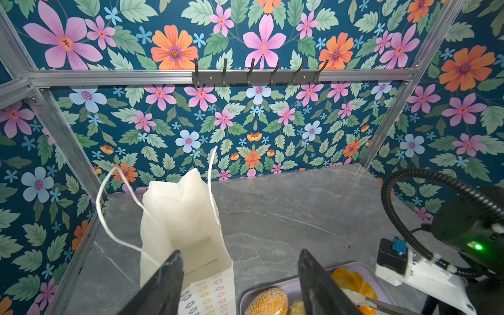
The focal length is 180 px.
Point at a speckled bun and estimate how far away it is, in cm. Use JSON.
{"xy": [270, 303], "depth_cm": 38.7}
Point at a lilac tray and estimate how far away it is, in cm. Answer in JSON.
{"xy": [291, 285], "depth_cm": 45.9}
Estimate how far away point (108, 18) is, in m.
0.413
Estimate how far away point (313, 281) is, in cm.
7.4
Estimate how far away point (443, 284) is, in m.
0.215
